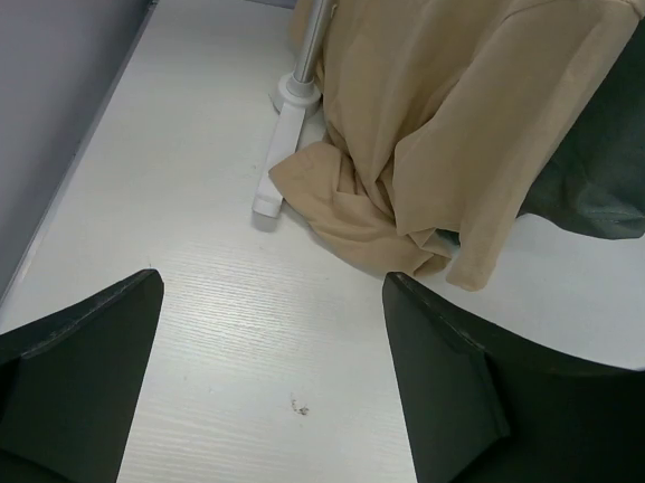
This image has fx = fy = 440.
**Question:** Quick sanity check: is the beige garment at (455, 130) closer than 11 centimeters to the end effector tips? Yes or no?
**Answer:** No.

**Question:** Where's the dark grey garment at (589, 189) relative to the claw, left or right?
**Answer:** Right.

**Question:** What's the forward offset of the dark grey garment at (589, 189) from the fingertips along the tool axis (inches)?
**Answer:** 3.9 inches.

